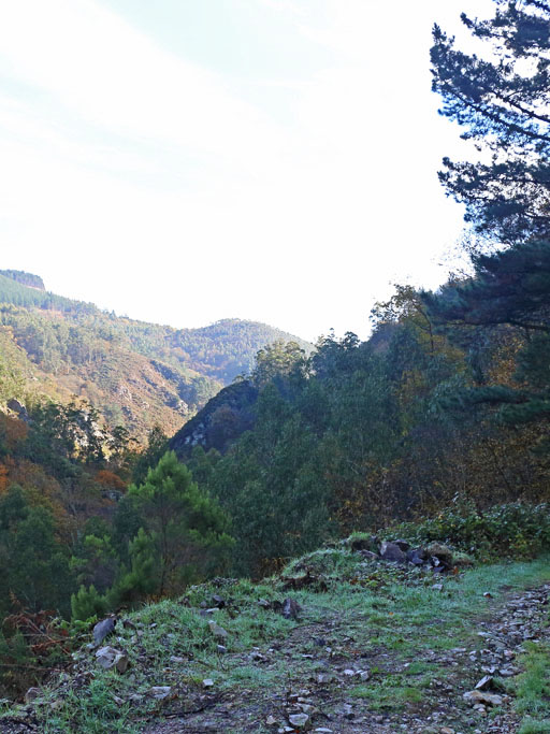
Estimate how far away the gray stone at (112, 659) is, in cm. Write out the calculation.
Opposite edges: (95, 660), (129, 660)
Physical size ≈ 22.8 cm
Size in pixels = 129 − 95 = 34 px
Focal length ≈ 640 px
Depth = focal length × physical size ÷ size in pixels = 640 × 22.8 ÷ 34 = 429.2 cm
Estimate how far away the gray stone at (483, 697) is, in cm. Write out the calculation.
Opposite edges: (462, 696), (503, 699)
Physical size ≈ 24.9 cm
Size in pixels = √((503 − 462)² + (699 − 696)²) = 41 px
Depth = focal length × physical size ÷ size in pixels = 640 × 24.9 ÷ 41 = 388.7 cm
